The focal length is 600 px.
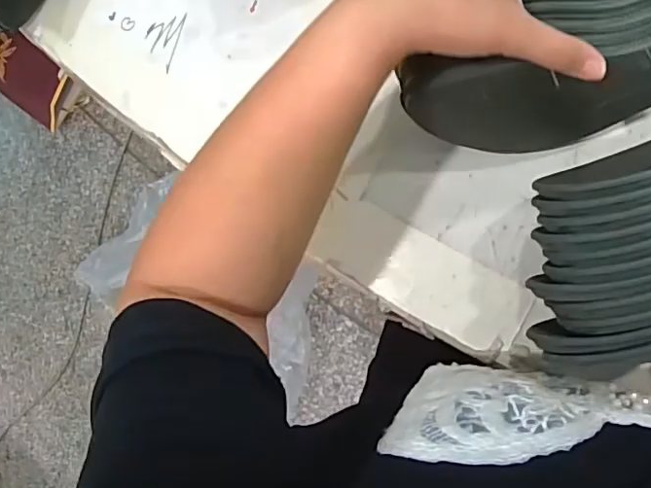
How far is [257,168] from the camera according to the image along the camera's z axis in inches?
11.50

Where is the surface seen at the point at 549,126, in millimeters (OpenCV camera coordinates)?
(139, -73, 349)

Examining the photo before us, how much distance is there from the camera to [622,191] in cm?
28.8

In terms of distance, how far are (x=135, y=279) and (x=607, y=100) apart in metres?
0.296

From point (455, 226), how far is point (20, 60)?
143.9cm

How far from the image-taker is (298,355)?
3.824ft

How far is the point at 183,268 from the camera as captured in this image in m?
0.310

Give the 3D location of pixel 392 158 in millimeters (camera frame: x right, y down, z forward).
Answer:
(47, -59, 412)

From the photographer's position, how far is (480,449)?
0.264 meters

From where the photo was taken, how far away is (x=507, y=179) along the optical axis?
39.1cm

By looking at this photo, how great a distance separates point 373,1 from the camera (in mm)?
277

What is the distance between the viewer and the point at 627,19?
0.976ft

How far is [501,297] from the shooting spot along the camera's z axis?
389mm

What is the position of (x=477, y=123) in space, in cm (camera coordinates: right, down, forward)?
(9.1, -7.2, 34.7)
